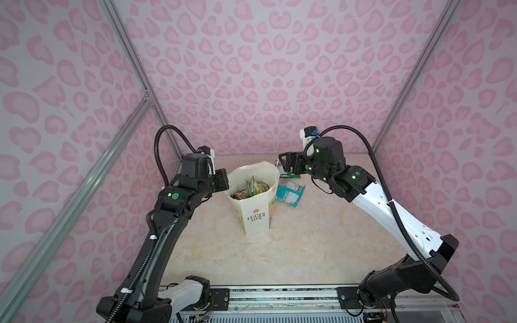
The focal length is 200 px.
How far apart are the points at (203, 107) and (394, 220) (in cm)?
94.2
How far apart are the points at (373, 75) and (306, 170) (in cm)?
64.5
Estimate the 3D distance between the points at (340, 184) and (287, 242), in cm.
49.6
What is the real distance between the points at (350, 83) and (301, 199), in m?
0.601
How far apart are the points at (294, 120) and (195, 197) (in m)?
0.772
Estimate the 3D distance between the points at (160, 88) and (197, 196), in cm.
71.6
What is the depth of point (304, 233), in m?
0.918
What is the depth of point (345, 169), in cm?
53.5
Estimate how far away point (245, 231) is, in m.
0.896
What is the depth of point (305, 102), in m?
1.012
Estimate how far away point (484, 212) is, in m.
0.658
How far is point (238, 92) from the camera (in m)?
0.968
